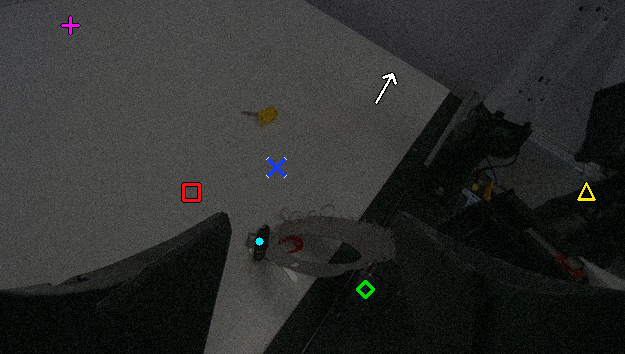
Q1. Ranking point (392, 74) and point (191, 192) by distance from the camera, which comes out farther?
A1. point (392, 74)

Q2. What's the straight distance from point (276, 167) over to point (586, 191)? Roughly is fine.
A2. roughly 0.37 m

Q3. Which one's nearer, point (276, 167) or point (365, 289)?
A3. point (365, 289)

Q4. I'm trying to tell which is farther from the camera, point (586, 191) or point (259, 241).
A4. point (259, 241)

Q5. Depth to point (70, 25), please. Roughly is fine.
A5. roughly 0.56 m

